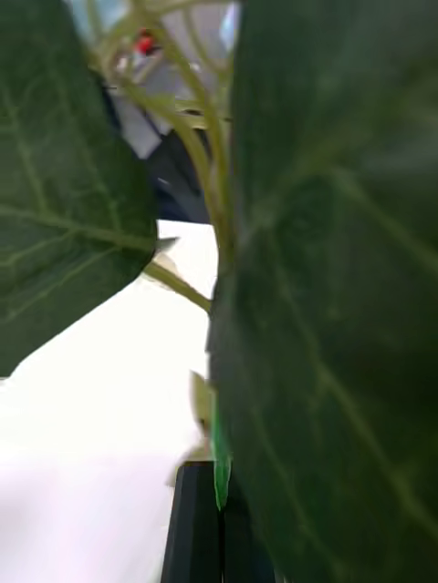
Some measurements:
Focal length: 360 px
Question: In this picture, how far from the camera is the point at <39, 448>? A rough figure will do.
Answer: 557 millimeters

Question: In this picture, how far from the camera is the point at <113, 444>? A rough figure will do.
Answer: 496 millimeters

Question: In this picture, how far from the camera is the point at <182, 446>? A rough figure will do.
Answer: 444 millimeters

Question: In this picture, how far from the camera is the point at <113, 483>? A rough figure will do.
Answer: 460 millimeters

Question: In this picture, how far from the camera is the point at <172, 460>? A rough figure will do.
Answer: 440 millimeters

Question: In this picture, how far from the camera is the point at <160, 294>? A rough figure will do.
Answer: 637 millimeters

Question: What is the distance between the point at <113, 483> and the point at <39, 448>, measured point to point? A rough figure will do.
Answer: 173 millimeters

